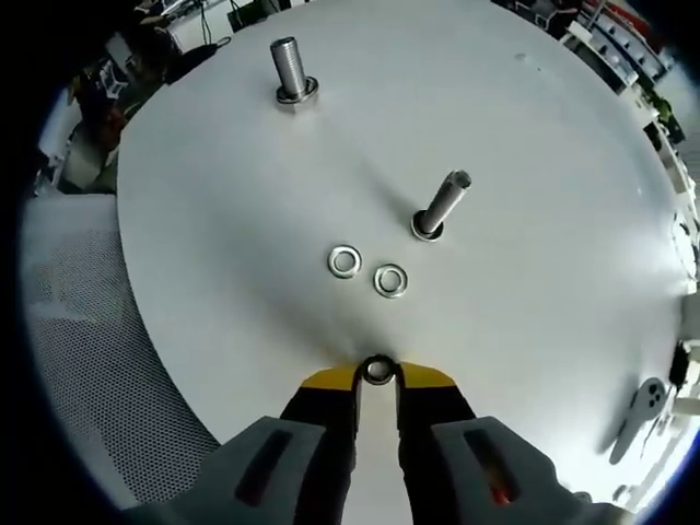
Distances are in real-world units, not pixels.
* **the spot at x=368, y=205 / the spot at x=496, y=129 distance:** 13.4 cm
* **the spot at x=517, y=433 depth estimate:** 10.7 cm
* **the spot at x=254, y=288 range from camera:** 12.5 cm
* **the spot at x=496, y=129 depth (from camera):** 14.9 cm
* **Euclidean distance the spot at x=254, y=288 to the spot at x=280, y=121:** 12.8 cm
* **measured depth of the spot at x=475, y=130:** 14.8 cm
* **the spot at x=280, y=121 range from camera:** 14.8 cm
